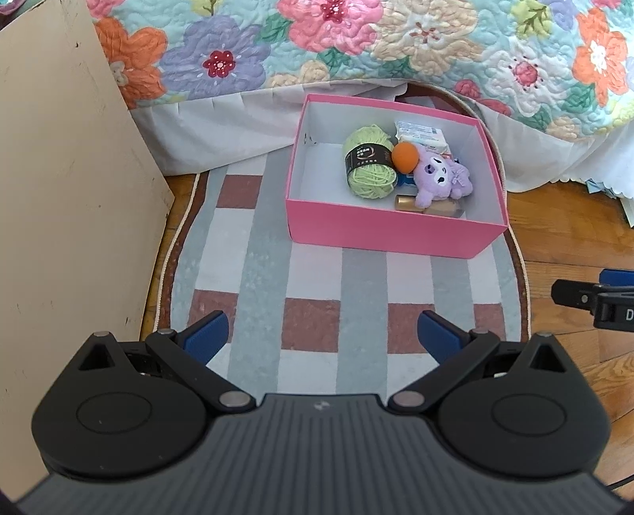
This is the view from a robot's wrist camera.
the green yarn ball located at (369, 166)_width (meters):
0.067
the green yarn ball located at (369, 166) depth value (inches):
15.5
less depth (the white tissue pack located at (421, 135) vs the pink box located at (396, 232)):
pink box
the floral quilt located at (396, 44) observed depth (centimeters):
33.8
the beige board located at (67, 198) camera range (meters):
0.209
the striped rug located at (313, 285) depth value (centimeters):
39.0
